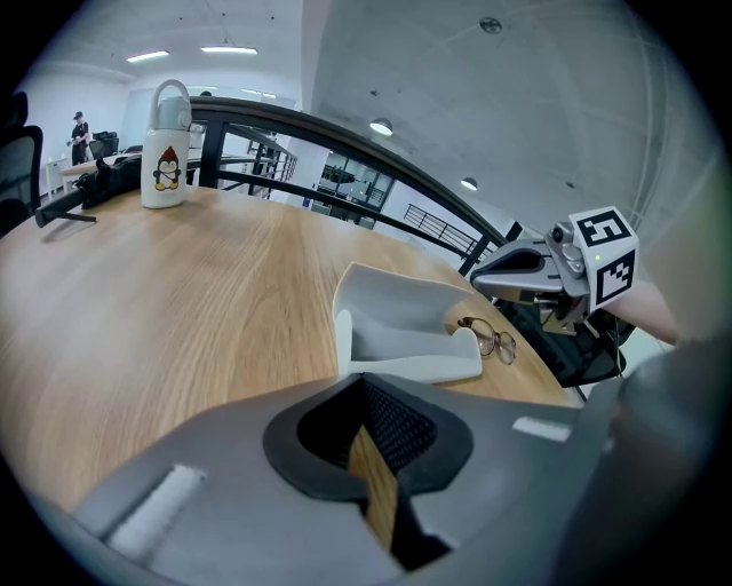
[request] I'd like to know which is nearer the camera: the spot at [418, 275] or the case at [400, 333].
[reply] case at [400, 333]
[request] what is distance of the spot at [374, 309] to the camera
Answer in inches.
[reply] 7.0
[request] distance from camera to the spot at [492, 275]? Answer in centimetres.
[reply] 17.4
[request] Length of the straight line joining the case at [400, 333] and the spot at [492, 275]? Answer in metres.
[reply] 0.130
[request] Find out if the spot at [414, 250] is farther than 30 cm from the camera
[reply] yep
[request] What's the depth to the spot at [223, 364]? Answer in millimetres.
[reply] 90
